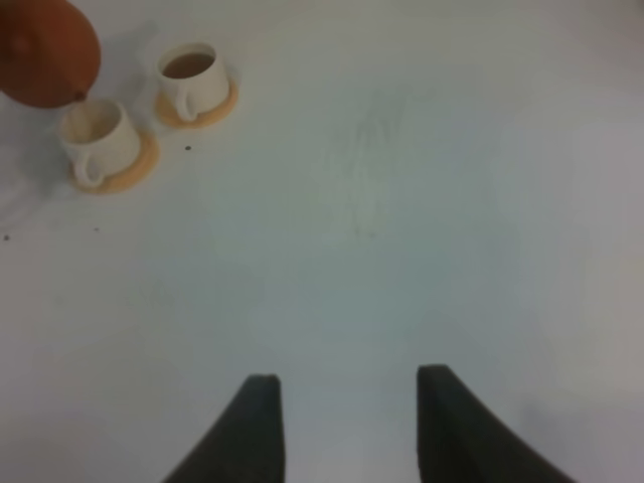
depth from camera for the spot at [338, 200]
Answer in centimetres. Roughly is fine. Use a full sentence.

Measured from the camera, the spot at [338, 200] is 49cm away.

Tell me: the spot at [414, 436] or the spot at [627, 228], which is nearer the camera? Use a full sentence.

Depth-wise, of the spot at [414, 436] and the spot at [627, 228], the nearer is the spot at [414, 436].

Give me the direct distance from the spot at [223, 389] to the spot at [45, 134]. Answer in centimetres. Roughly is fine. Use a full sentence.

The distance separating the spot at [223, 389] and the spot at [45, 134] is roughly 33cm.

